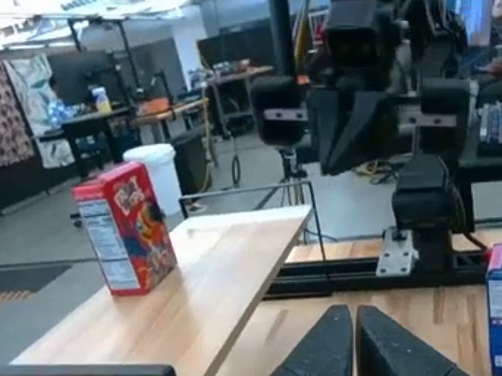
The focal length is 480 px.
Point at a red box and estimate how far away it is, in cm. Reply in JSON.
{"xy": [121, 213], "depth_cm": 46.4}
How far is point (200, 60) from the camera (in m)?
4.912
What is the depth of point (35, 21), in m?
4.887
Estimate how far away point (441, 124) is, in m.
0.383
